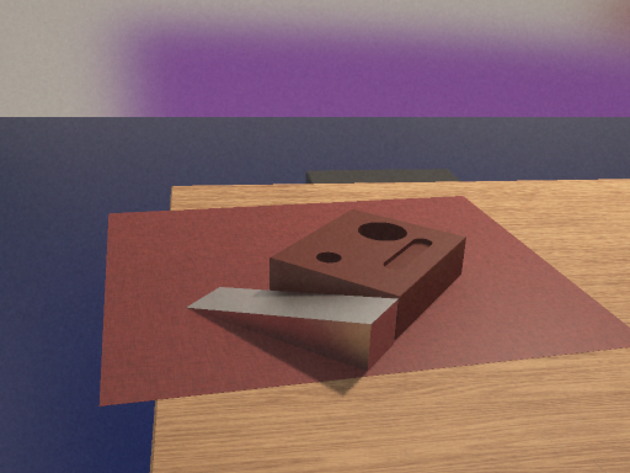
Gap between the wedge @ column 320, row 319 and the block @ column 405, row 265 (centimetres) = 0.7
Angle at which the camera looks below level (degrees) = 23
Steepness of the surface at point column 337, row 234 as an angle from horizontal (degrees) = 0
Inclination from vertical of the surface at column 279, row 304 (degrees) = 77
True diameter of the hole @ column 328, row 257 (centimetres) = 2.3
